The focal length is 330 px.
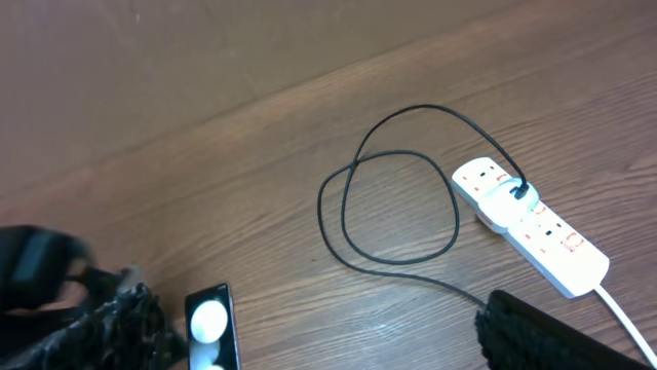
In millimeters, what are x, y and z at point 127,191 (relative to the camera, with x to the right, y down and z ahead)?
(-377, 15, 632)

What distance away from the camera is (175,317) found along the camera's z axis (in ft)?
1.615

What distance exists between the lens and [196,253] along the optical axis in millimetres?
535

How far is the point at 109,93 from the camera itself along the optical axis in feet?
1.906

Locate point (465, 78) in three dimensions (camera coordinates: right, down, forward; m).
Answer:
(0.244, -0.183, 0.579)

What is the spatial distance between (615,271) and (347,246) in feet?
1.073

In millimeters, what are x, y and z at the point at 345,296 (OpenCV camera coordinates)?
(27, 152, 451)

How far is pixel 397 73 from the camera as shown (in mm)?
619

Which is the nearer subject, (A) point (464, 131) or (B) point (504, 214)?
(B) point (504, 214)

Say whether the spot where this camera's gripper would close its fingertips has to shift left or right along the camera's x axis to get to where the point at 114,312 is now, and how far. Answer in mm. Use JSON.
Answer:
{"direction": "left", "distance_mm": 48}

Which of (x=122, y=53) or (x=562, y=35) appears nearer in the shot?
(x=122, y=53)

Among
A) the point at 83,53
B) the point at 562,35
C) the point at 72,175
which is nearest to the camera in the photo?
the point at 83,53

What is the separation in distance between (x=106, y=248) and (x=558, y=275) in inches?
27.00

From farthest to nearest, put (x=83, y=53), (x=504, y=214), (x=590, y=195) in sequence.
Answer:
(x=83, y=53), (x=590, y=195), (x=504, y=214)

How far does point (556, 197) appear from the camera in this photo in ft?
1.472

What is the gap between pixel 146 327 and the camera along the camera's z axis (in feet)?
0.287

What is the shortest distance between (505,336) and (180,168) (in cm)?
63.8

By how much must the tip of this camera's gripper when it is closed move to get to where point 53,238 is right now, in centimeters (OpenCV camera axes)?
(-25.5, 1.7, 21.5)

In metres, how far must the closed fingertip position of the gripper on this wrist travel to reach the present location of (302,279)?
0.396

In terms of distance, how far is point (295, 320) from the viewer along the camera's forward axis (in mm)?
451

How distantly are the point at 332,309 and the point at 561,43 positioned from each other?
0.583 metres

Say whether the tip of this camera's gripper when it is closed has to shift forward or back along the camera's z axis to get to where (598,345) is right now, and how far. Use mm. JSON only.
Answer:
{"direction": "back", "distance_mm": 31}

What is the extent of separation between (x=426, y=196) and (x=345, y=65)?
12.67 inches

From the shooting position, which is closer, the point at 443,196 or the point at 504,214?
the point at 504,214

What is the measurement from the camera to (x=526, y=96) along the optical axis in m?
0.535

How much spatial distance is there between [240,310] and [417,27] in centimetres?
58.5

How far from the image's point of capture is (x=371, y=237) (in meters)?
0.481
